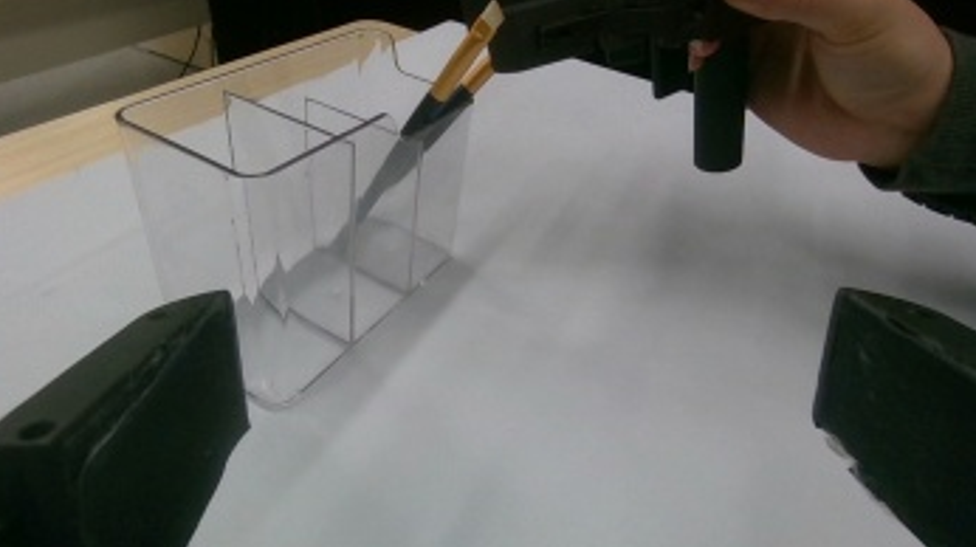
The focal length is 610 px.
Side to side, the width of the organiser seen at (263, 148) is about 13 cm.
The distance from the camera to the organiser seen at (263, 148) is 23 cm.
